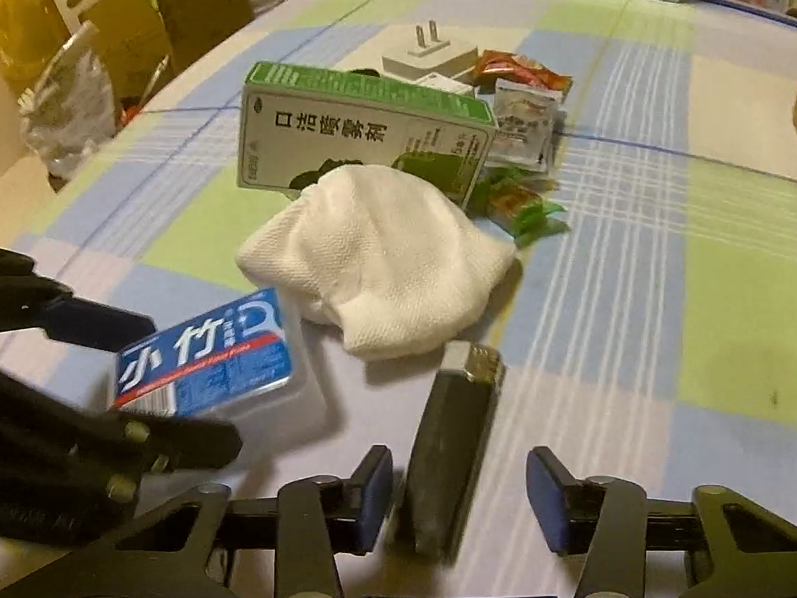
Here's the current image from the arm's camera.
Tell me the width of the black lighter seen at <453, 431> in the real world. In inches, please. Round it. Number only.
1
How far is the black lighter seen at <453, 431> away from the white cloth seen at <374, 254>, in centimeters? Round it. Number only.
7
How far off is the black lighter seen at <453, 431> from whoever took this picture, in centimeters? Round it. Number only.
17
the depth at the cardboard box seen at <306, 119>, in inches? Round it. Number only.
8
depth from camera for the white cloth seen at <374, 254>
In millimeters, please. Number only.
185
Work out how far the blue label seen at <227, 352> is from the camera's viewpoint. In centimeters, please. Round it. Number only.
17
